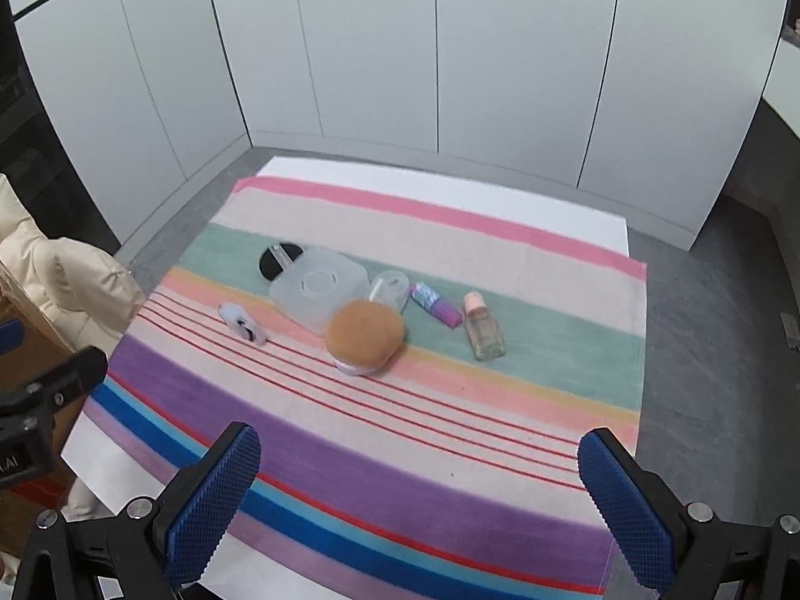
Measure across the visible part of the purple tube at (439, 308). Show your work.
Physical size ≈ 5.8 cm
Endpoints: (413, 286), (459, 325)
Size in pixels = sqrt((459 - 413)^2 + (325 - 286)^2) = 60 px
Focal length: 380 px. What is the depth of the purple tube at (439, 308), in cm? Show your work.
Depth = focal length * physical size / size in pixels = 380 * 5.8 / 60 = 36.7 cm
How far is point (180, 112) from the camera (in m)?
1.075
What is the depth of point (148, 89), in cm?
89.7
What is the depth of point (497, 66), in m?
0.878
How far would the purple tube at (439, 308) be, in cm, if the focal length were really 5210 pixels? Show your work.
Depth = focal length * physical size / size in pixels = 5210 * 5.8 / 60 = 503.6 cm
